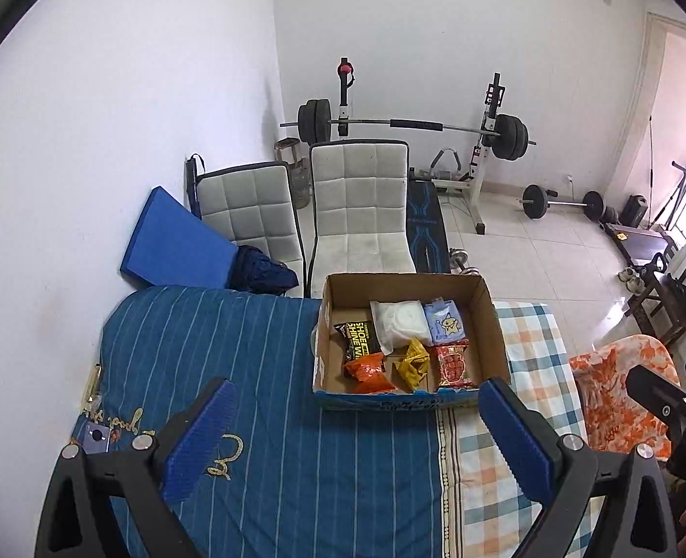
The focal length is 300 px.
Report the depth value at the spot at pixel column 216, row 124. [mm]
1097mm.
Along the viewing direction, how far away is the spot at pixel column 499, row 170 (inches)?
83in.
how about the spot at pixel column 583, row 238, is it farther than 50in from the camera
Yes.
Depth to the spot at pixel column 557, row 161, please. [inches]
75in.
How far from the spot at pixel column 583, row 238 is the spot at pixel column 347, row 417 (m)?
2.51m.
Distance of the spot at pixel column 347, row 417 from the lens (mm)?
507mm.
